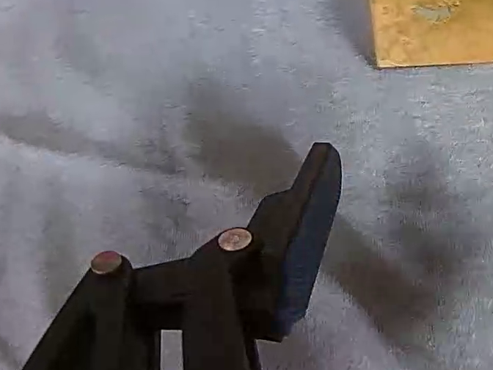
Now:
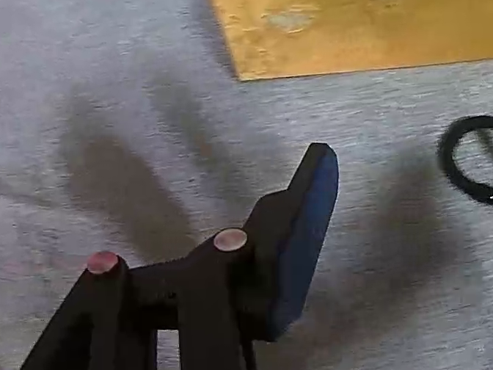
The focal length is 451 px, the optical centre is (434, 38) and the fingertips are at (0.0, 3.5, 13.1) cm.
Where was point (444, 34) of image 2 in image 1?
out of view
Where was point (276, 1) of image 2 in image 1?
out of view
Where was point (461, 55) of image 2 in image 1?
out of view
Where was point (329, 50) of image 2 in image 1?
[463, 42]
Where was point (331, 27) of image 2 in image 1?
[467, 21]
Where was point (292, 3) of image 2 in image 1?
out of view
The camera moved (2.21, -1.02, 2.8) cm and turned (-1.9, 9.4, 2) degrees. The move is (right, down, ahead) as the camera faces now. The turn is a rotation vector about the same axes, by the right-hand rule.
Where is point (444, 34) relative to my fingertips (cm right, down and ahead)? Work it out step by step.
In image 1: out of view, so can't triangulate
Depth by eye: about 19.1 cm
Right of the camera = (x - centre x) * depth / focal length = (444 - 434) * 19.1 / 451 = 0.4 cm
Down from the camera = (y - centre y) * depth / focal length = (34 - 38) * 19.1 / 451 = -0.2 cm
Offset = (right, down, depth) - fingertips = (0.4, -0.2, 19.1) - (0.0, 3.5, 13.1) = (0.4, -3.7, 6.0) cm
Between the fingers? no
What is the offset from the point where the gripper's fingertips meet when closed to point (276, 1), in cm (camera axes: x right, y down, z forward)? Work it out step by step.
In image 1: out of view, so can't triangulate
Depth by eye: about 15.5 cm
Right of the camera: about -5.7 cm
Down from the camera: about -1.3 cm
Offset = (right, down, depth) - fingertips = (-5.7, -1.3, 15.5) - (0.0, 3.5, 13.1) = (-5.7, -4.8, 2.4) cm
Between the fingers? no
